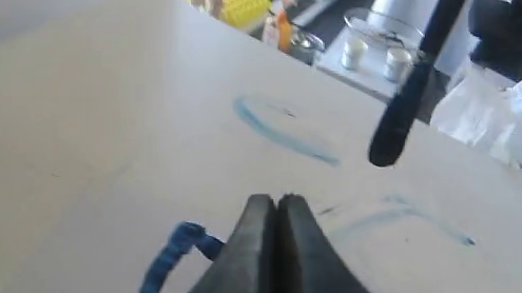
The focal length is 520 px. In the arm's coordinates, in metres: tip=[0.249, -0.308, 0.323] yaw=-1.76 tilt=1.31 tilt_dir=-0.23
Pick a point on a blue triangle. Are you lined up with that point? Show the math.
Blue triangle: pixel (160, 277)
Spot straight below the gripper: below the image
Error right in the image: about -0.040 m
Error up in the image: about 0.200 m
Image right, in the arm's axes = (cos(yaw), sin(yaw)) = (cos(-1.76), sin(-1.76)) = (-0.188, -0.982)
Image up, in the arm's axes = (-sin(yaw), cos(yaw)) = (0.982, -0.188)
Move = error right * image right + error up * image up = -0.040 * (-0.188, -0.982) + 0.200 * (0.982, -0.188) = (0.204, 0.002) m
New position = tip + move = (0.249, -0.308) + (0.204, 0.002) = (0.453, -0.306) m
Length of the move = sqrt(0.204^2 + 0.002^2) = 0.204 m
Lined up (within 0.02 m)? 0.204 >= 0.02, so no
